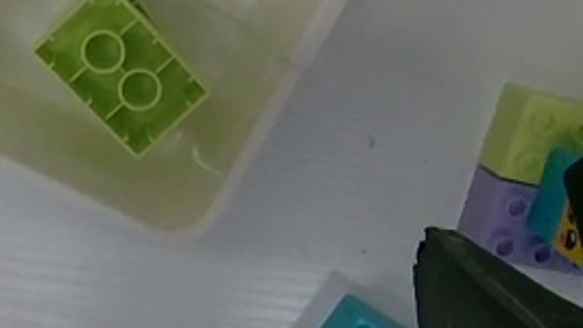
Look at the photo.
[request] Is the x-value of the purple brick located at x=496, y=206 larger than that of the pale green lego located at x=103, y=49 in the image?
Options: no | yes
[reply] yes
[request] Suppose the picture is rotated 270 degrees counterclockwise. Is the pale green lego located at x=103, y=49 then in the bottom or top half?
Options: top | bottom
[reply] top
